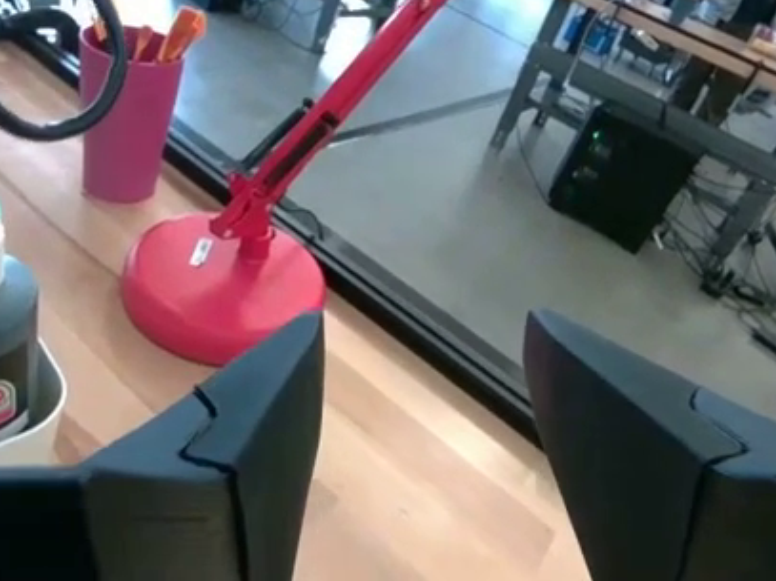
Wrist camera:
Q1. For someone being photographed and looking back at this camera, is the red cup on their left or right?
A1. Right

Q2. To tow the red cup toward the nearer side edge of the picture, do you pull it left?
A2. Yes

